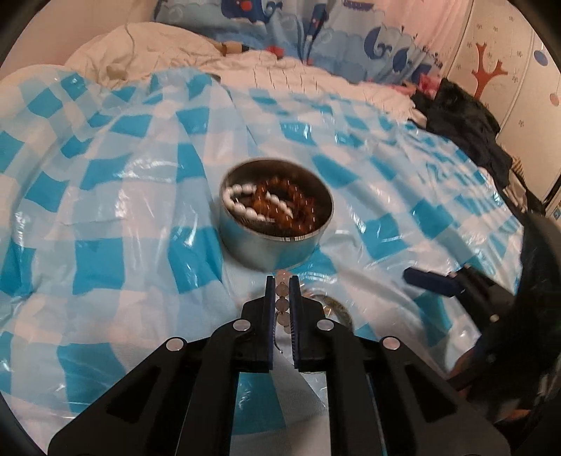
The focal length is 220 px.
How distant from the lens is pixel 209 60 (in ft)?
1.980

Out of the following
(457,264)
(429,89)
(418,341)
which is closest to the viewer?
(418,341)

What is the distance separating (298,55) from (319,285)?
1.098 m

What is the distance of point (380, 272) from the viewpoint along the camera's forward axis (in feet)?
0.659

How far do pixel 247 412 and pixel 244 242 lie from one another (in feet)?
0.391

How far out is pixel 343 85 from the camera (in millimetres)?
707

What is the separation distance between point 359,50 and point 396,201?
0.974 m

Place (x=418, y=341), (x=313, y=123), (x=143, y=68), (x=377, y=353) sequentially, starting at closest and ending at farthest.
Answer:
(x=377, y=353), (x=418, y=341), (x=313, y=123), (x=143, y=68)

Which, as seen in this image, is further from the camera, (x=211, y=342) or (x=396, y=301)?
(x=396, y=301)

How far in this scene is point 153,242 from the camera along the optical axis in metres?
0.165

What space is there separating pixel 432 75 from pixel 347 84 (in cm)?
93.1

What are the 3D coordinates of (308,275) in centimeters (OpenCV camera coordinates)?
(2.6, 4.3, 19.1)

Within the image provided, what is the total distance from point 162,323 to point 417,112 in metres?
1.200

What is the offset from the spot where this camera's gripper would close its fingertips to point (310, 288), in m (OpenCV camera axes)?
(0.028, 0.018, 0.051)

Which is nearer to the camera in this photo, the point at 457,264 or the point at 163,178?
the point at 163,178

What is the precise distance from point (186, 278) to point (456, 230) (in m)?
0.328

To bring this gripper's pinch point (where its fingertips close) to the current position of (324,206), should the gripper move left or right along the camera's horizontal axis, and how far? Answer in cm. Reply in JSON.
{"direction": "right", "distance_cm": 4.1}

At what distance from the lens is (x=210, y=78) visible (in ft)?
1.002

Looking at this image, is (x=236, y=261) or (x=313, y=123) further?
(x=313, y=123)

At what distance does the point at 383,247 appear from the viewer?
0.226 m

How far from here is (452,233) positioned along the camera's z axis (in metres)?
0.229

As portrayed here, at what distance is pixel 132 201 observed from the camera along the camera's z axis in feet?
0.546

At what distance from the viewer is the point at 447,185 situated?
0.375 metres

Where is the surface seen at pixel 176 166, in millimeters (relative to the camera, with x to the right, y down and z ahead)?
(-108, -65, 204)

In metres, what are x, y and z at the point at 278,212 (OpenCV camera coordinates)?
(0.000, -0.014, 0.181)

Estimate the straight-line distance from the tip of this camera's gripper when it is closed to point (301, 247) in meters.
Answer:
0.046

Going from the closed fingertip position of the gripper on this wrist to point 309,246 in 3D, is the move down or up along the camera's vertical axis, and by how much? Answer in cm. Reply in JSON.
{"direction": "up", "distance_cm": 2.0}
